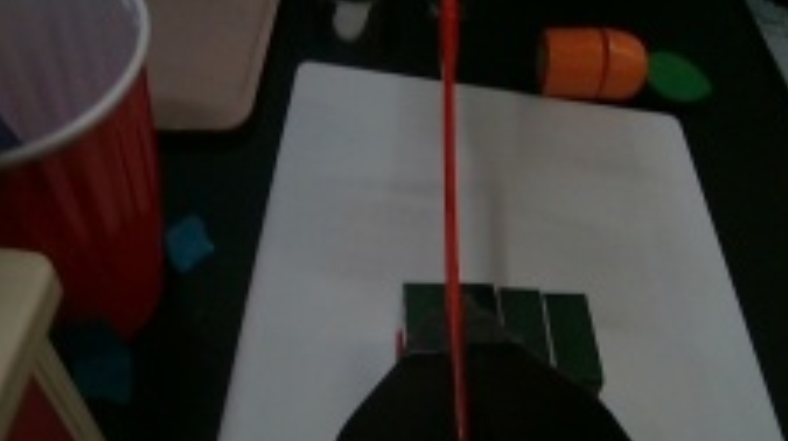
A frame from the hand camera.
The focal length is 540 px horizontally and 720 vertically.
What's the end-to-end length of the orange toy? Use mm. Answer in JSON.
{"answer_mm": 77}

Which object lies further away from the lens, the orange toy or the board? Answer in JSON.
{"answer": "orange toy"}

